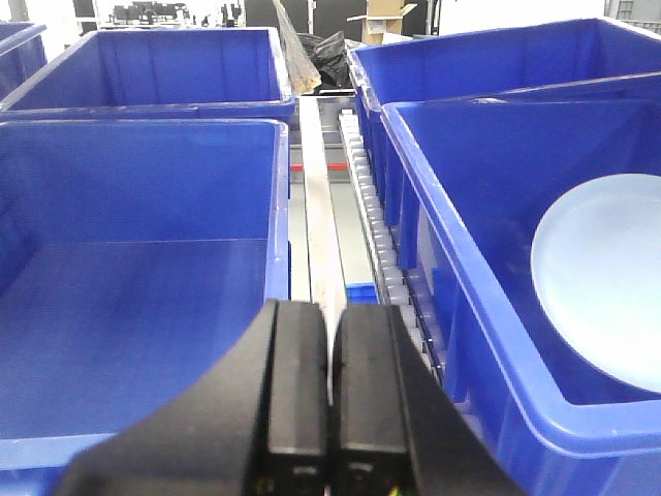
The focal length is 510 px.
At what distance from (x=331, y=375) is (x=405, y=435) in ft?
0.073

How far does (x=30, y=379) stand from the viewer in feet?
1.490

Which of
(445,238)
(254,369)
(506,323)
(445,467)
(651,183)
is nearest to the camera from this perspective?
(445,467)

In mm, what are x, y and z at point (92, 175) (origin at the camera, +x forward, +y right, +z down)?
(583, -256, -56)

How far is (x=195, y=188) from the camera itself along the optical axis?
60.1cm

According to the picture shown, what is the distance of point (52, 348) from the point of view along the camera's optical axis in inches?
19.11

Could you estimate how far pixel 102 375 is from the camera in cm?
45.9

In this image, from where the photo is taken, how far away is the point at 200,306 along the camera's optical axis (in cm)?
53.7

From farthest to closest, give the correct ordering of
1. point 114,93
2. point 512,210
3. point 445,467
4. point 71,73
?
1. point 114,93
2. point 71,73
3. point 512,210
4. point 445,467

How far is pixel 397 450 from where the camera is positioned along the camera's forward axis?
0.245ft

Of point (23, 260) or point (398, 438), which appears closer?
point (398, 438)

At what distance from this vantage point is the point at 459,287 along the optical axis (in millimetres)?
362

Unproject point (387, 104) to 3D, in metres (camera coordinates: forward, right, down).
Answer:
(0.609, 0.084, -0.143)

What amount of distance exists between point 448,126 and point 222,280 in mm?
335

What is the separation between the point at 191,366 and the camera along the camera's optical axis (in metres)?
0.469

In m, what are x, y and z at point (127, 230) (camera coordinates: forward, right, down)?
(0.622, -0.231, 0.008)

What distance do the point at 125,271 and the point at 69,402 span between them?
0.180 metres

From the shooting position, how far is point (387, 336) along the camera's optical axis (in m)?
0.101

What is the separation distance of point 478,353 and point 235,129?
0.356 meters

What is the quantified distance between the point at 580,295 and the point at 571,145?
28.8cm

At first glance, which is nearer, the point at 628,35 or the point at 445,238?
the point at 445,238

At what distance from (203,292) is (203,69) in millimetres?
555

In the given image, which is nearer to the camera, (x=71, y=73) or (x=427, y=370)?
(x=427, y=370)
